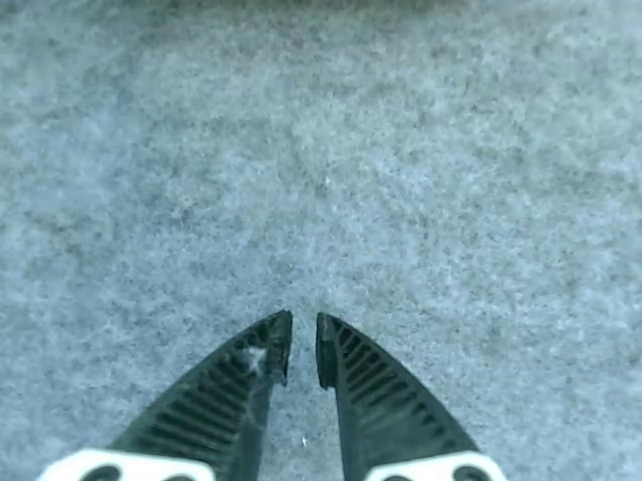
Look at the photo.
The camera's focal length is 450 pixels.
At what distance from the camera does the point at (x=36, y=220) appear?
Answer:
Approximately 14.5 cm
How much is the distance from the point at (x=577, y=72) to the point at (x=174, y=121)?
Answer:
Approximately 13.6 cm
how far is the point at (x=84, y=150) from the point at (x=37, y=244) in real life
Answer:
Approximately 3.3 cm
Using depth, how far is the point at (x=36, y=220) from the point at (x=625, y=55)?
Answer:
Approximately 20.3 cm
